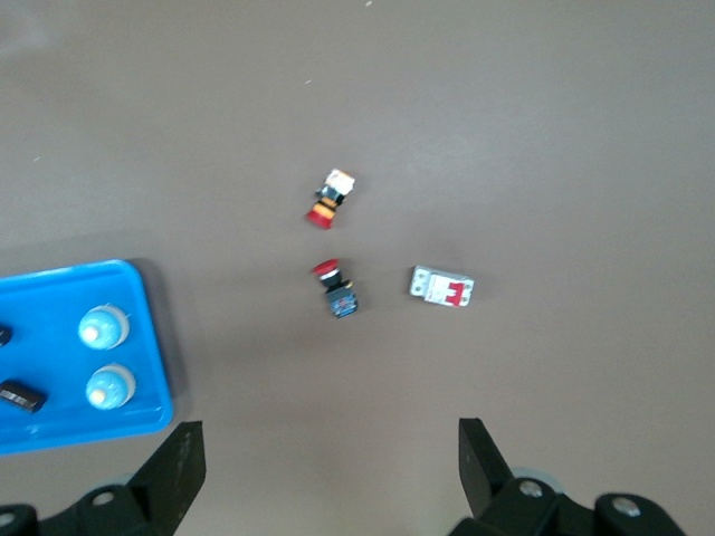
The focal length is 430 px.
Find the distance between the tray at (55, 336) and the camera.
[1] 4327 mm
[2] 2302 mm
[3] 651 mm
[4] 1224 mm
[3] 651 mm
Quick one: depth of the bells at (102, 326)?
[1] 399 mm
[2] 1325 mm
[3] 889 mm
[4] 596 mm
[4] 596 mm
How far does the camera sit from point (101, 254)?
[1] 631 mm
[2] 450 mm
[1] 631 mm
Straight-line distance, point (637, 145) to the tray at (55, 336)?
[1] 1525 mm
[2] 514 mm
[3] 885 mm
[4] 298 mm
[3] 885 mm
Depth to point (73, 59), please.
[1] 590 mm
[2] 2353 mm
[3] 936 mm
[4] 1484 mm
[1] 590 mm
